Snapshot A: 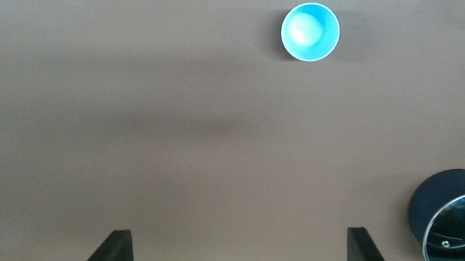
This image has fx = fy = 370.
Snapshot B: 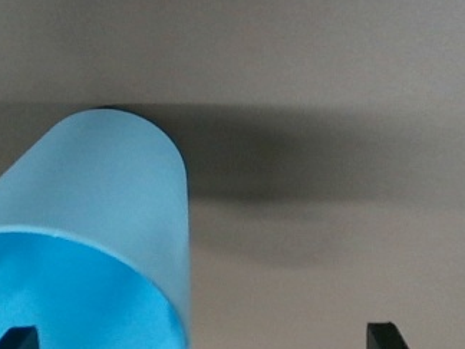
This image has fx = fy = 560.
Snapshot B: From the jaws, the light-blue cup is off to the left as seen in the photo.
